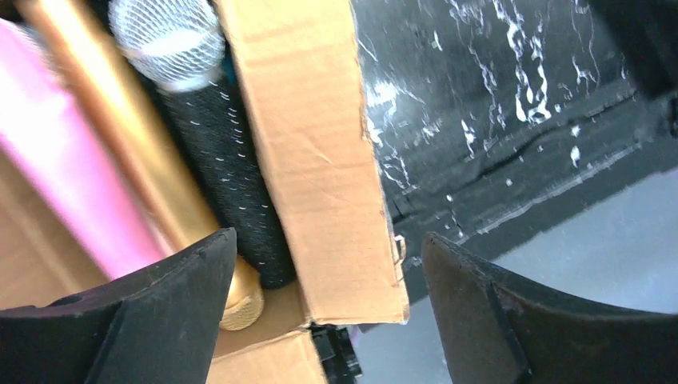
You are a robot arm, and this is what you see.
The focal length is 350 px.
The left/right displacement of the box seen at (290, 36) relative to the tool tip is 0.019 metres left.
With respect to the fingers, the pink microphone seen at (55, 151) is located on the left.
Only counting the approach direction, the pink microphone seen at (55, 151) is forward of the fingertip plane by 0.041 metres.
The box seen at (290, 36) lies ahead of the gripper tips, along the gripper axis, by 0.091 metres.
